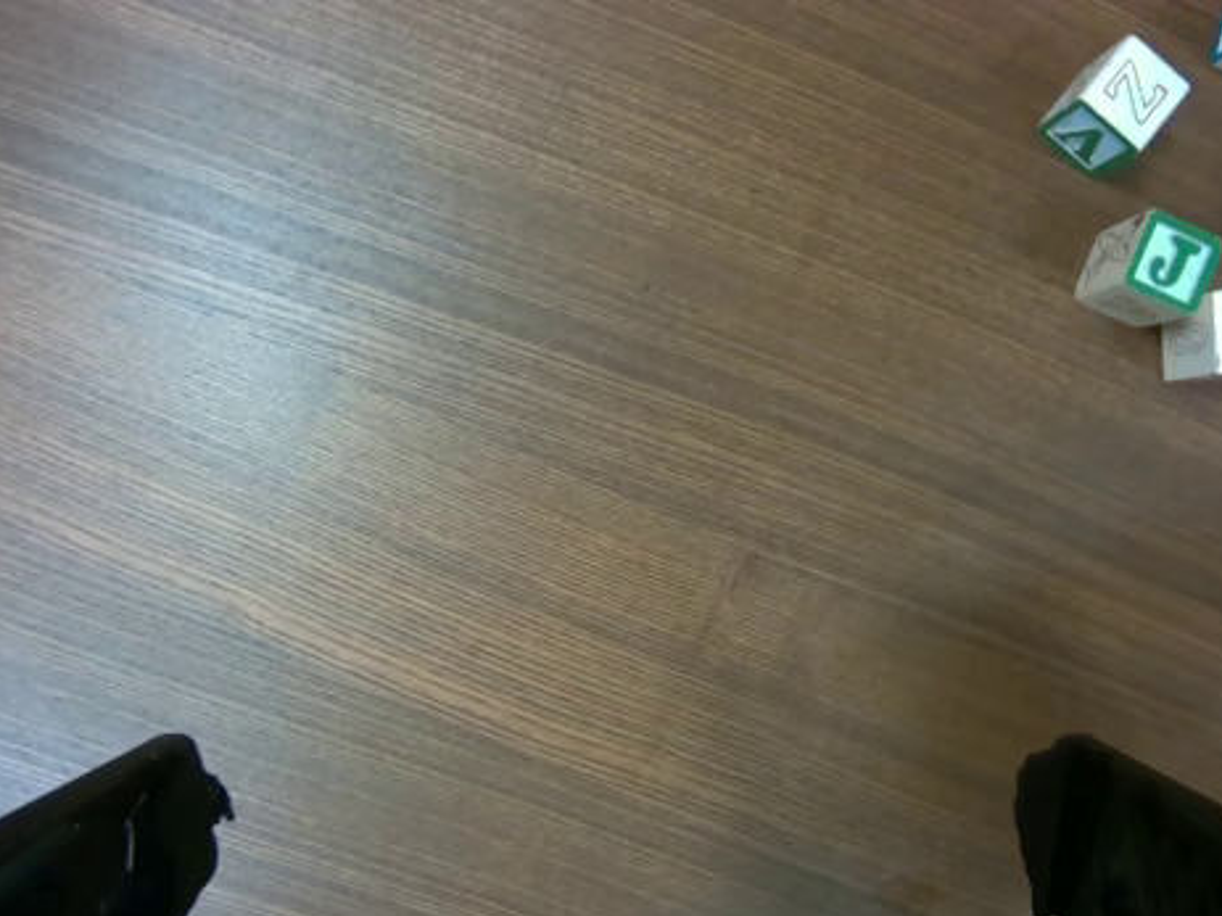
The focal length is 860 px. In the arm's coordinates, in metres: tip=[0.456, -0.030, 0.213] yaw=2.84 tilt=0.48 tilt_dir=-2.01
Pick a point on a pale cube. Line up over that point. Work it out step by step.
Pale cube: at (1123, 96)
Spot straight below the gripper: (583, 577)
Error right in the picture: about 0.192 m
Error up in the picture: about 0.175 m
Picture right, in the arm's axes = (cos(yaw), sin(yaw)) = (cos(2.84), sin(2.84)) = (-0.955, 0.297)
Picture up, in the arm's axes = (-sin(yaw), cos(yaw)) = (-0.297, -0.955)
Move = error right * picture right + error up * picture up = 0.192 * (-0.955, 0.297) + 0.175 * (-0.297, -0.955) = (-0.235, -0.110) m
Target = tip + move = (0.456, -0.030) + (-0.235, -0.110) = (0.221, -0.140) m
Length of the move = sqrt((-0.235)^2 + (-0.110)^2) = 0.259 m
Lined up to begin with (within 0.02 m)? 0.259 >= 0.02, so no
